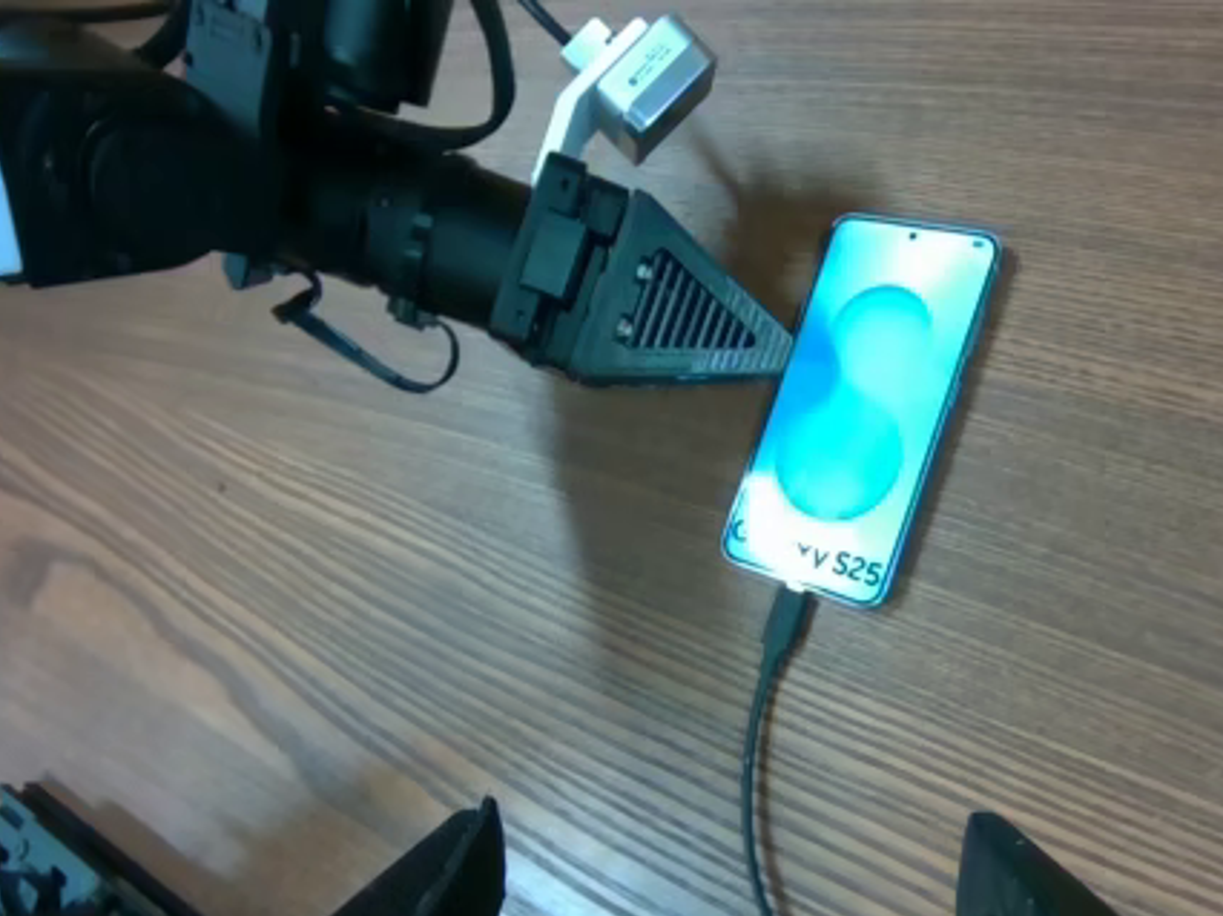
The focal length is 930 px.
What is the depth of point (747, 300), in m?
0.34
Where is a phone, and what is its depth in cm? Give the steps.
Location: (816, 529)
Opposite edges: (798, 587), (921, 226)
Apparent span = √((921 - 798)² + (587 - 226)²) = 381 px
Physical span ≈ 14.7 cm
Depth = focal length × physical span / apparent span = 930 × 14.7 / 381 = 35.9 cm
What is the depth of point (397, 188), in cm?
31.0
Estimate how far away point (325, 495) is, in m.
0.48
